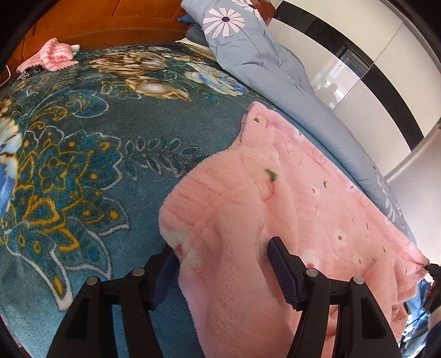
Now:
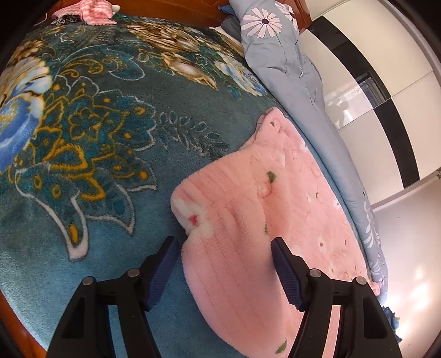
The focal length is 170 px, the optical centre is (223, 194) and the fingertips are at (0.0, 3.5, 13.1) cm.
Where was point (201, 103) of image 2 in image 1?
[173, 119]
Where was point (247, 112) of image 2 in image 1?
[227, 115]
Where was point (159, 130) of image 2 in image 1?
[125, 161]
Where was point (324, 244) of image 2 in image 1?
[343, 236]
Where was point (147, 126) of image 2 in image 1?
[112, 161]
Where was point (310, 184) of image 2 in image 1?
[315, 174]
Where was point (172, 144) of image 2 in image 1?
[142, 173]
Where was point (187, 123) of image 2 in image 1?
[158, 145]
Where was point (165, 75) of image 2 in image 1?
[131, 100]
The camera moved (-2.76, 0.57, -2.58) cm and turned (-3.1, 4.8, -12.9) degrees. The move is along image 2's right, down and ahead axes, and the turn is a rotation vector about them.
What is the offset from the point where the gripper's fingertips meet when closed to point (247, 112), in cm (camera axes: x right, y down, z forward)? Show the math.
Match in image 1: (227, 115)
Lens distortion: small
Without the rotation = (227, 115) rotated by (3.1, -4.8, 12.9) degrees = (232, 105)
Parallax in x = 232 − 247 = -15 px
Pixels from centre = 232 − 223 = 9 px
Depth = (focal length × move right − pixels from centre × move ahead) / parallax = (170 × (-2.76) − 9 × (-2.58)) / (-15) = (-469.2 − (-23.22)) / (-15) = -445.98 / (-15) = 29.7 cm
Right of the camera ≈ 4.5 cm
Down from the camera ≈ -15.7 cm
Offset = (right, down, depth) − fingertips = (4.5, -15.7, 29.7) − (0.0, 3.5, 13.1) = (4.5, -19.2, 16.6) cm
If I closed now, would that point be between the fingertips? no
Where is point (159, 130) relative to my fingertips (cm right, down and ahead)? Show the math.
Match in image 1: (125, 161)
Lens distortion: too large to triangulate
Depth by eye ≈ 15.4 cm
Right of the camera ≈ -6.5 cm
Down from the camera ≈ -6.4 cm
Offset = (right, down, depth) − fingertips = (-6.5, -6.4, 15.4) − (0.0, 3.5, 13.1) = (-6.5, -9.9, 2.3) cm
If I closed now, would that point be between the fingertips? no
